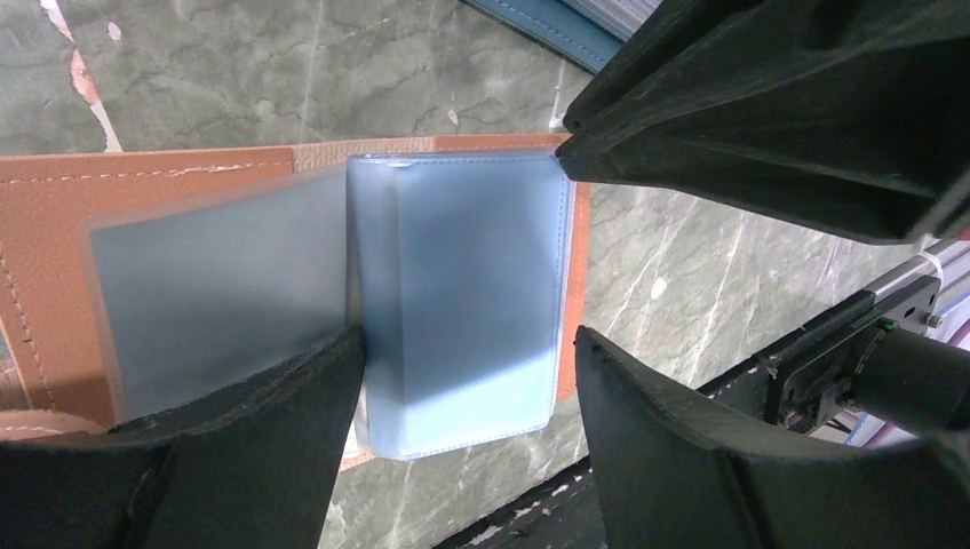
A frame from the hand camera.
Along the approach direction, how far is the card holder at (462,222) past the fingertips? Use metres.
0.019 m
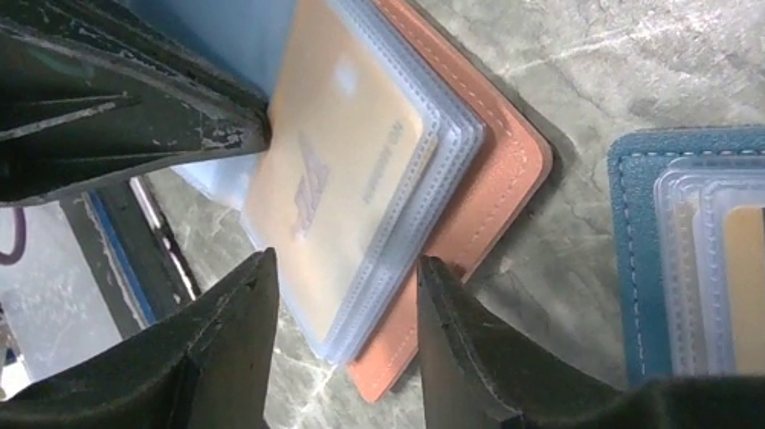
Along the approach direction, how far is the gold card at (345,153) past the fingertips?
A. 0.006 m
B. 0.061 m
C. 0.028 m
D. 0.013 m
C
